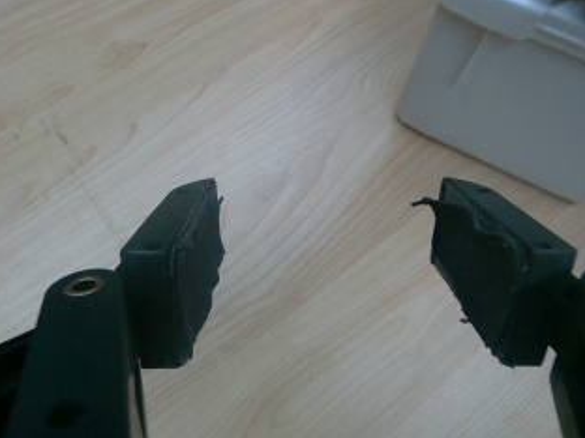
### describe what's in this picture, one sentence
An open black gripper with worn, peeling finger pads is held over a light wood-grain surface, with part of a grey plastic box at the upper right.

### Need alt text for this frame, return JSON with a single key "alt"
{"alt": "Wrist camera view of two black gripper fingers with frayed pads above a pale wood-grain surface, next to a grey plastic container"}

### The spot at pixel <375, 77> is how far from the white box at <550, 116>? Roughly is fine.
Approx. 14 cm

### am i right that the spot at pixel <32, 131> is further from camera than the spot at pixel <188, 423>
Yes

### The white box at <550, 116> or the spot at pixel <222, 169>, which one's closer?
The white box at <550, 116>

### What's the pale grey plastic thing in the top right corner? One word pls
Box

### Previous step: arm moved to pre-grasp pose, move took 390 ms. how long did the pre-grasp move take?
390 ms

